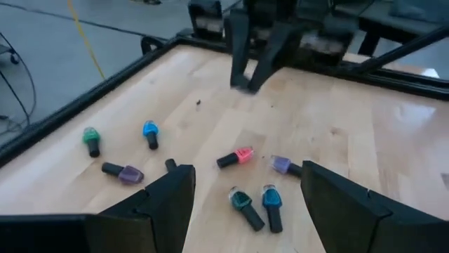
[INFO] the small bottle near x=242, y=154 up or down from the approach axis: down
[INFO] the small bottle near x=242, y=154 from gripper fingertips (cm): 24.4
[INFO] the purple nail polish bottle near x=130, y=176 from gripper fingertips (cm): 25.6
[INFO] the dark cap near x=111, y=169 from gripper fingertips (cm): 27.9
